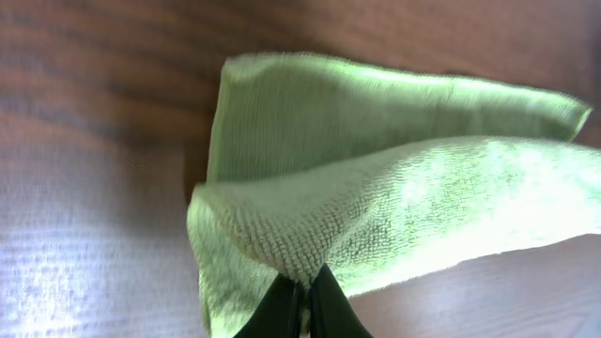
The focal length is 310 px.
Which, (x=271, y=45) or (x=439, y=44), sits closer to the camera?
(x=271, y=45)

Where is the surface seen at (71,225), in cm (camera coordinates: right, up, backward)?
(-9.1, -2.2, -11.9)

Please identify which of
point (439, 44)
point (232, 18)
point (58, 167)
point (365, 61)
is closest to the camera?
point (58, 167)

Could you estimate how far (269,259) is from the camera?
0.085 meters

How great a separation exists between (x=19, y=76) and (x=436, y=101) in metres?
0.208

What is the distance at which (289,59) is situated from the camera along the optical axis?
0.150 metres

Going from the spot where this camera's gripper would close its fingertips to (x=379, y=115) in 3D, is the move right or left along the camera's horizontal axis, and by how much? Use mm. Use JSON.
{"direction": "right", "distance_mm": 46}

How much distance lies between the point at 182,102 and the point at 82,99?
0.036 metres

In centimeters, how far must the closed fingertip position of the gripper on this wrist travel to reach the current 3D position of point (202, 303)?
7.5

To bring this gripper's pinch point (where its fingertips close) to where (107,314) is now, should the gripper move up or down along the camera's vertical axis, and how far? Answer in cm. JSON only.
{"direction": "down", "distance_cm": 2.8}

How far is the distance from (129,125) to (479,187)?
183 millimetres

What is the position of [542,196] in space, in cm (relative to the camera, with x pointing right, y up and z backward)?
(16.4, -1.8, -20.7)

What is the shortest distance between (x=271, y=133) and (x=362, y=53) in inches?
2.83

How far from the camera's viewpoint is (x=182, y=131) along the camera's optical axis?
13.3cm

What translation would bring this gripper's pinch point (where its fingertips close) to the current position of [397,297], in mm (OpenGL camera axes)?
(67, -56, -119)

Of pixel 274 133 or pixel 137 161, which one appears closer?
pixel 137 161

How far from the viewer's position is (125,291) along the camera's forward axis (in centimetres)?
13.1

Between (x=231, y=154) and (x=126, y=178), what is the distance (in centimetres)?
4.4

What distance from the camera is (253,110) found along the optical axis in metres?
0.143

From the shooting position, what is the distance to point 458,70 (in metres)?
0.211

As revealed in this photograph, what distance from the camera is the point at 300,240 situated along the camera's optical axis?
9.0 centimetres

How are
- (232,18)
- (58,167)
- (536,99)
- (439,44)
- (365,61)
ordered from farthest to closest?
(536,99) → (439,44) → (365,61) → (232,18) → (58,167)

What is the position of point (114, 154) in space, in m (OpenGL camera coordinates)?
(-0.076, 0.006, -0.122)

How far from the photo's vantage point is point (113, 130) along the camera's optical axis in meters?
0.121

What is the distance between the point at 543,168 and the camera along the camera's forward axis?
0.200 m

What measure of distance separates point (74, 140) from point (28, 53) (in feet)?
0.106

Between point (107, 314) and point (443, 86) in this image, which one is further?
point (443, 86)
